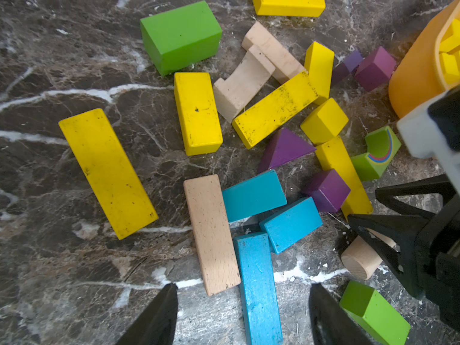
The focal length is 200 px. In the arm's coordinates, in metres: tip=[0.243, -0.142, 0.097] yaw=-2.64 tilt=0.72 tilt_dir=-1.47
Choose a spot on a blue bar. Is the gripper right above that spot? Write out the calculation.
Blue bar: at (262, 319)
Where the gripper would land: (213, 263)
Gap right in the picture ≈ 0.043 m
Gap up in the picture ≈ -0.046 m
Picture right, in the arm's axes = (cos(yaw), sin(yaw)) = (cos(-2.64), sin(-2.64)) = (-0.877, -0.481)
Picture up, in the arm's axes = (-sin(yaw), cos(yaw)) = (0.481, -0.877)
Move = gap right × picture right + gap up × picture up = 0.043 × (-0.877, -0.481) + (-0.046) × (0.481, -0.877) = (-0.060, 0.020) m
New position = tip + move = (0.243, -0.142) + (-0.060, 0.020) = (0.183, -0.122) m
Length of the move = √((-0.060)² + 0.020²) = 0.063 m
Lined up (within 0.02 m)? 0.063 ≥ 0.02, so no
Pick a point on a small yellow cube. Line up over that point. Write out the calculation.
Small yellow cube: at (326, 120)
Where the gripper would land: (213, 263)
Gap right in the picture ≈ 0.110 m
Gap up in the picture ≈ 0.124 m
Picture right, in the arm's axes = (cos(yaw), sin(yaw)) = (cos(-2.64), sin(-2.64)) = (-0.877, -0.481)
Picture up, in the arm's axes = (-sin(yaw), cos(yaw)) = (0.481, -0.877)
Move = gap right × picture right + gap up × picture up = 0.110 × (-0.877, -0.481) + 0.124 × (0.481, -0.877) = (-0.037, -0.162) m
New position = tip + move = (0.243, -0.142) + (-0.037, -0.162) = (0.206, -0.304) m
Length of the move = √((-0.037)² + (-0.162)²) = 0.166 m
Lined up to begin with (within 0.02 m)? 0.166 ≥ 0.02, so no
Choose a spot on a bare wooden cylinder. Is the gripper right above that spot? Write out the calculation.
Bare wooden cylinder: at (360, 259)
Where the gripper would land: (213, 263)
Gap right in the picture ≈ 0.145 m
Gap up in the picture ≈ -0.004 m
Picture right, in the arm's axes = (cos(yaw), sin(yaw)) = (cos(-2.64), sin(-2.64)) = (-0.877, -0.481)
Picture up, in the arm's axes = (-sin(yaw), cos(yaw)) = (0.481, -0.877)
Move = gap right × picture right + gap up × picture up = 0.145 × (-0.877, -0.481) + (-0.004) × (0.481, -0.877) = (-0.129, -0.066) m
New position = tip + move = (0.243, -0.142) + (-0.129, -0.066) = (0.114, -0.208) m
Length of the move = √((-0.129)² + (-0.066)²) = 0.145 m
Lined up (within 0.02 m)? 0.145 ≥ 0.02, so no
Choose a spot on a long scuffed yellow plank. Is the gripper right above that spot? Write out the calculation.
Long scuffed yellow plank: at (87, 129)
Where the gripper would land: (213, 263)
Gap right in the picture ≈ -0.095 m
Gap up in the picture ≈ 0.094 m
Picture right, in the arm's axes = (cos(yaw), sin(yaw)) = (cos(-2.64), sin(-2.64)) = (-0.877, -0.481)
Picture up, in the arm's axes = (-sin(yaw), cos(yaw)) = (0.481, -0.877)
Move = gap right × picture right + gap up × picture up = -0.095 × (-0.877, -0.481) + 0.094 × (0.481, -0.877) = (0.129, -0.037) m
New position = tip + move = (0.243, -0.142) + (0.129, -0.037) = (0.372, -0.179) m
Length of the move = √(0.129² + (-0.037)²) = 0.134 m
Lined up (within 0.02 m)? 0.134 ≥ 0.02, so no
